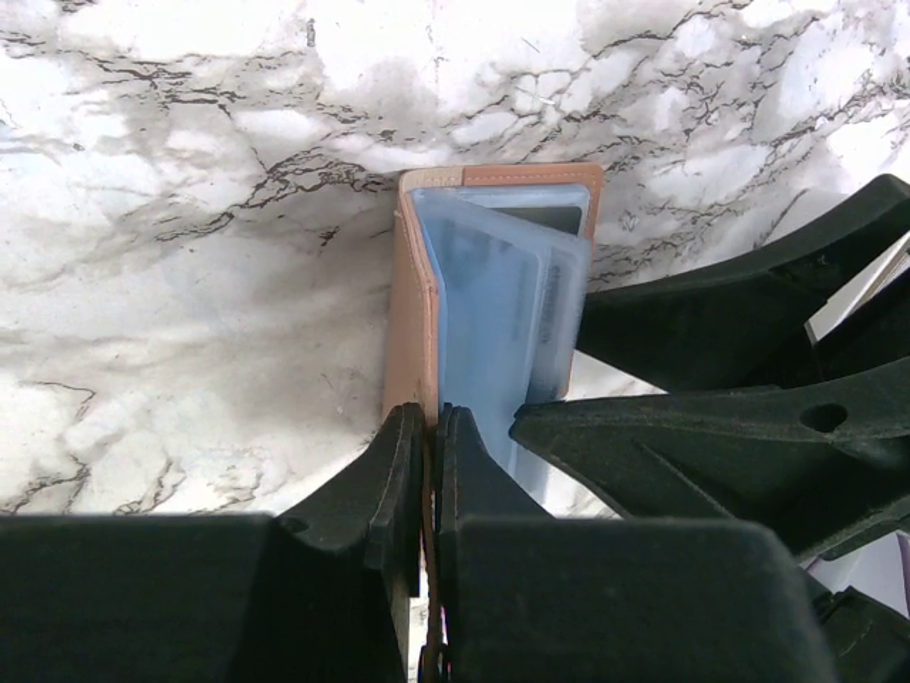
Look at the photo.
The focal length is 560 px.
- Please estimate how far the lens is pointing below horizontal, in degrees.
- 49°
